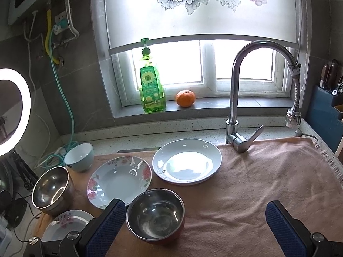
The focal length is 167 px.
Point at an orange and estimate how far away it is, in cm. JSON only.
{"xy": [185, 98], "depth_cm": 59.1}
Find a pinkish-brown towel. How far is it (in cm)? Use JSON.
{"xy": [248, 207], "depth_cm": 33.4}
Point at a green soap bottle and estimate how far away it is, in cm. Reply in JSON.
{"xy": [150, 86], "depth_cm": 53.8}
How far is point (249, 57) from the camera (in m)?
0.641
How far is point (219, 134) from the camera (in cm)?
61.8
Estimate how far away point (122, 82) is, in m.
0.630
